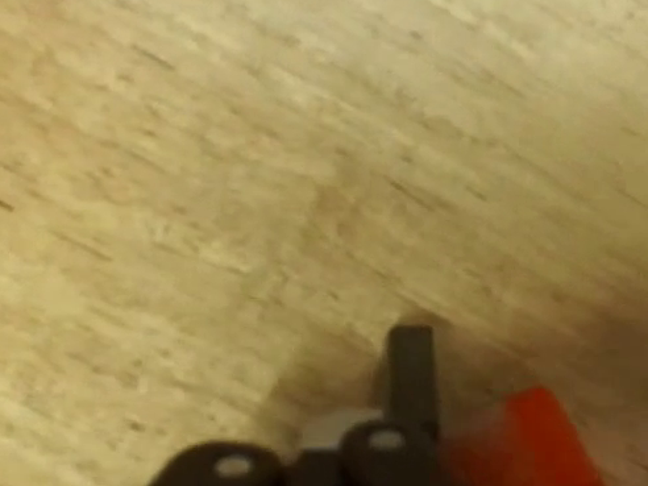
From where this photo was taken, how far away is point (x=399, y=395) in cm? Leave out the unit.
14
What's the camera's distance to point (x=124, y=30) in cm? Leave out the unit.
17
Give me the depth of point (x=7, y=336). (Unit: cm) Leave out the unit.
17
